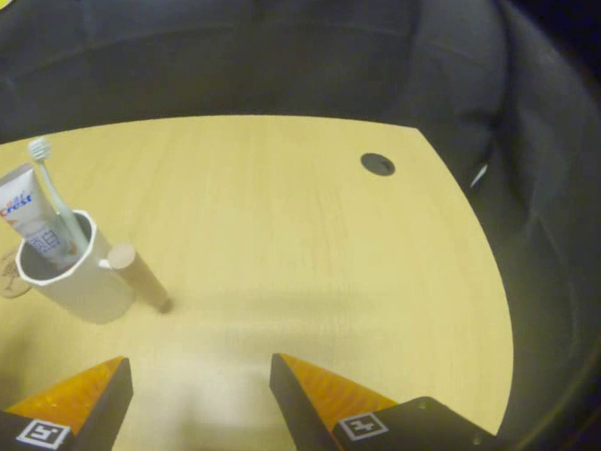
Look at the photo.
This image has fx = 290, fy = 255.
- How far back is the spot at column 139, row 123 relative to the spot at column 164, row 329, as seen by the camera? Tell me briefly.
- 261 millimeters.
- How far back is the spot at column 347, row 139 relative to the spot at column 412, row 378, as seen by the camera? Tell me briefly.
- 258 millimeters.
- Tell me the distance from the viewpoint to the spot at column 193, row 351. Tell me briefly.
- 216 millimeters.
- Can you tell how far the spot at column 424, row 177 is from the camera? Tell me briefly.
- It's 432 millimeters away.
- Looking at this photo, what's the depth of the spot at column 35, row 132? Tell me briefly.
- The depth is 440 millimeters.
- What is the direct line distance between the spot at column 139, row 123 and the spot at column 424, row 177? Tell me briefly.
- Around 545 millimeters, point to point.
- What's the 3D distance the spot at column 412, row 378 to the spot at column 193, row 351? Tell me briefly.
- About 210 millimeters, straight-line.
